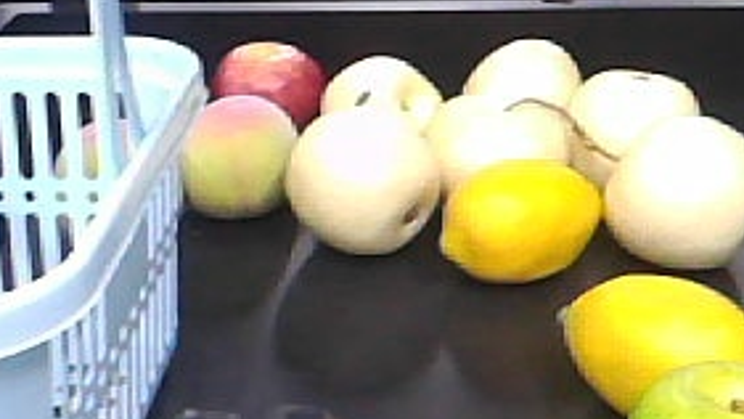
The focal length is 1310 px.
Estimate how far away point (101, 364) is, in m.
0.502
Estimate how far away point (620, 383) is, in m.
0.569
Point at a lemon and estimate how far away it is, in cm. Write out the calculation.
Position in the image: (634, 327)
Endpoints: (575, 361), (737, 303)
Span in pixels = sqrt((737 - 575)^2 + (361 - 303)^2) = 172 px
Actual span ≈ 7.3 cm
Depth = focal length * actual span / span in pixels = 1310 * 7.3 / 172 = 55.6 cm
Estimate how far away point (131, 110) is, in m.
0.517
